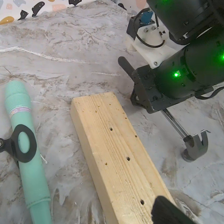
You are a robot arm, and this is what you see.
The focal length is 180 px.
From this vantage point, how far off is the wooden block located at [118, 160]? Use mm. roughly 262 millimeters
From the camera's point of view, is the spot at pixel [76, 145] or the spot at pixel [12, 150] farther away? the spot at pixel [76, 145]
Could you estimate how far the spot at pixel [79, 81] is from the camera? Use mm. roughly 389 millimeters
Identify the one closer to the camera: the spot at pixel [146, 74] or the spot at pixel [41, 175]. the spot at pixel [41, 175]
